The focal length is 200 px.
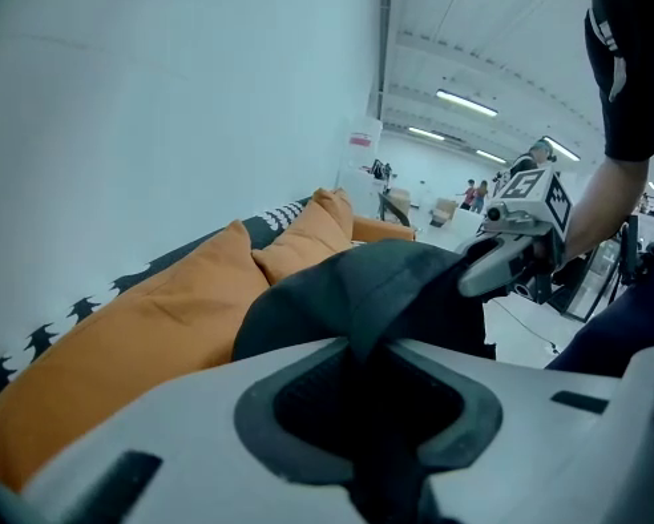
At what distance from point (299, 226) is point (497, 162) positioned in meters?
6.038

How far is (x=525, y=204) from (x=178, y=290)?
1.365 feet

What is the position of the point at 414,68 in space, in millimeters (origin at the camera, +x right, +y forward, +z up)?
(1244, 2119, 3035)

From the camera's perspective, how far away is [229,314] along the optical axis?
0.814 feet

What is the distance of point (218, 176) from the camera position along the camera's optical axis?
42.0 cm

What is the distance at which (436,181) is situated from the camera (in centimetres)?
450.2

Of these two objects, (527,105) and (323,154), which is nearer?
(323,154)

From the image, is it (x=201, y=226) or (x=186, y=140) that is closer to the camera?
(x=186, y=140)

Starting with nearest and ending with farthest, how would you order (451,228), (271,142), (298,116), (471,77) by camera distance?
(271,142), (298,116), (471,77), (451,228)

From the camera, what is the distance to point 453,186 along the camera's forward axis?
14.459 feet

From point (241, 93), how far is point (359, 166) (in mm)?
1443

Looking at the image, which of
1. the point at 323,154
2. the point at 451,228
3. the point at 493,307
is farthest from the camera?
the point at 451,228

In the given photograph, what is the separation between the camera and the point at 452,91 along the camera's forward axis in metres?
2.321

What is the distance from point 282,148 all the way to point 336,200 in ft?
1.228

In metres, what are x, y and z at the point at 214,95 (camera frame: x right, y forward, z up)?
(-0.242, 0.311, 0.326)

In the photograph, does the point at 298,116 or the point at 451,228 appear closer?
the point at 298,116

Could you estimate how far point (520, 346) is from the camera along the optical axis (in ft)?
3.388

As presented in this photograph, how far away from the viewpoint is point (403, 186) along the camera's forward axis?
15.906ft

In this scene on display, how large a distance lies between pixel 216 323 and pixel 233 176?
38.8 cm

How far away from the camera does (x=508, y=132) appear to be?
259.1cm

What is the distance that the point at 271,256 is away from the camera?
0.365 meters

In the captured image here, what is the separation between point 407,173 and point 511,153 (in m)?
2.898

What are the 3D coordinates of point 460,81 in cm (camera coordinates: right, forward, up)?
(197.9, 196.7, 282.3)
